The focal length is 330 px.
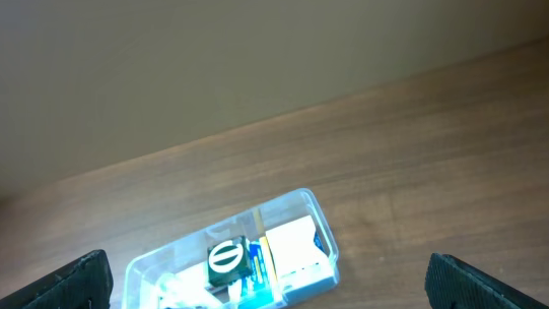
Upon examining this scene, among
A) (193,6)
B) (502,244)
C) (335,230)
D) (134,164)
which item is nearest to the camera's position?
(502,244)

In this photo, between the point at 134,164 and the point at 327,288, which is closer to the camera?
the point at 327,288

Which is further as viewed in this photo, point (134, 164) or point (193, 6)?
point (134, 164)

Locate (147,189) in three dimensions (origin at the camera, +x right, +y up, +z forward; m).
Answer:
(-0.300, -0.082, 0.781)

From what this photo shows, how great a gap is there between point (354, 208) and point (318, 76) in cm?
31.2

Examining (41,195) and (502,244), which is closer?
(502,244)

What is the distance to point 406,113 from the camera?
0.67 metres

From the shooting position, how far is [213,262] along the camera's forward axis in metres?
0.51

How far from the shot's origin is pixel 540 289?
0.41 m

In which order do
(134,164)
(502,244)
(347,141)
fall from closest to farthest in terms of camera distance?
1. (502,244)
2. (347,141)
3. (134,164)

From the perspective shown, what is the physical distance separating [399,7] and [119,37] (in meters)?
0.55

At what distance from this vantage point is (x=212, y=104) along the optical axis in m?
0.77

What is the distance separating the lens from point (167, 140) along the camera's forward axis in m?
0.84

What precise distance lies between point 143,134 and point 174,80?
0.19 meters

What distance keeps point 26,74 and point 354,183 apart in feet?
2.32

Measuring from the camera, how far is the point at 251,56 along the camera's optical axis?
0.68 m

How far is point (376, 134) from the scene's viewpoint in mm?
661

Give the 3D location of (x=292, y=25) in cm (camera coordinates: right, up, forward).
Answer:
(3.6, 25.1, 63.6)

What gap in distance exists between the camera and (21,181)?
0.93m

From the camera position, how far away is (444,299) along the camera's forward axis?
3.44 inches

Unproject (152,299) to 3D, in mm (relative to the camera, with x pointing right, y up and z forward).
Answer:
(-196, -233, 534)

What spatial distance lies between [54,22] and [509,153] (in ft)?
2.77

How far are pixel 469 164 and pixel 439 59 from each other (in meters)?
0.28
